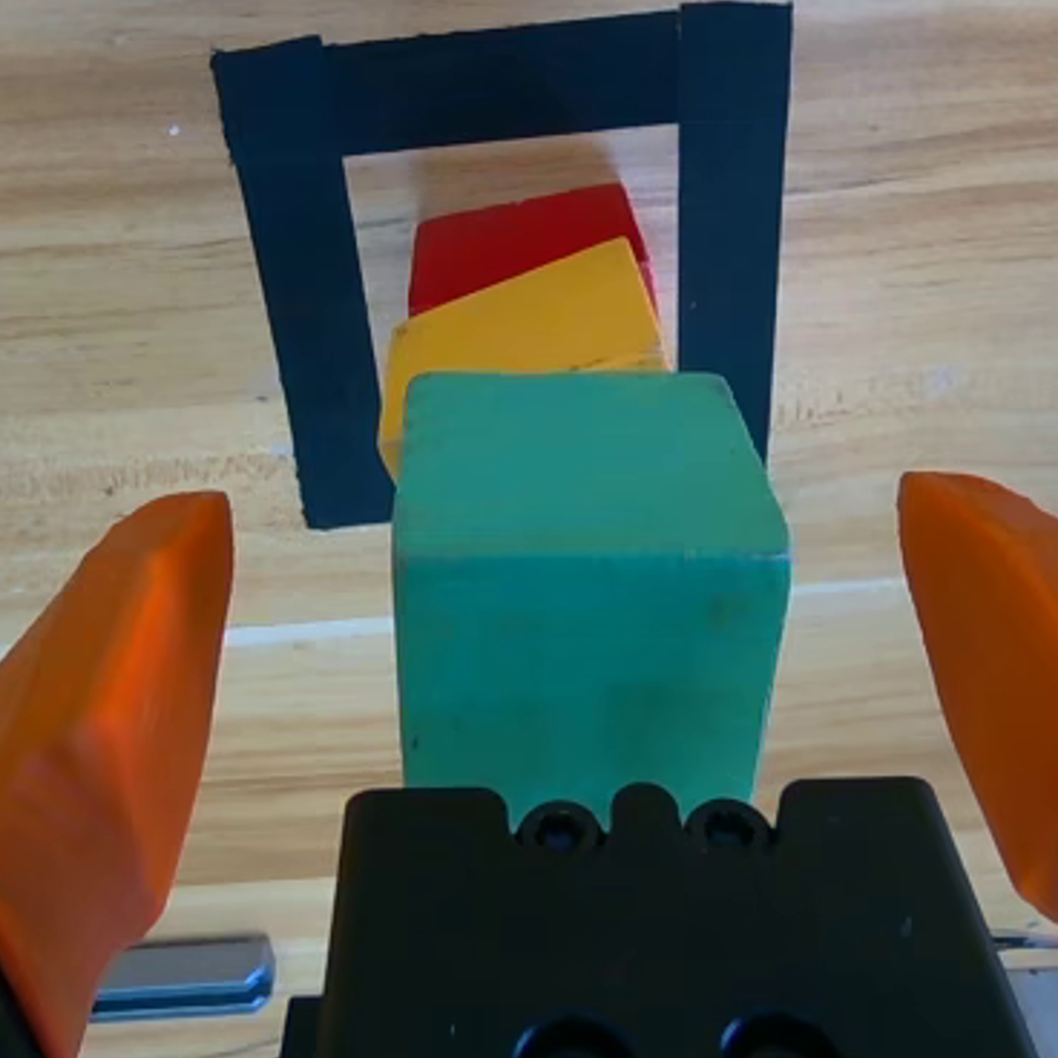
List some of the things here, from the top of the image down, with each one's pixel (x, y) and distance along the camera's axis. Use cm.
- black tape square: [294, 110]; 20.5 cm
- red block: [452, 257]; 19.8 cm
- yellow block: [590, 309]; 16.0 cm
- green block: [593, 570]; 10.9 cm

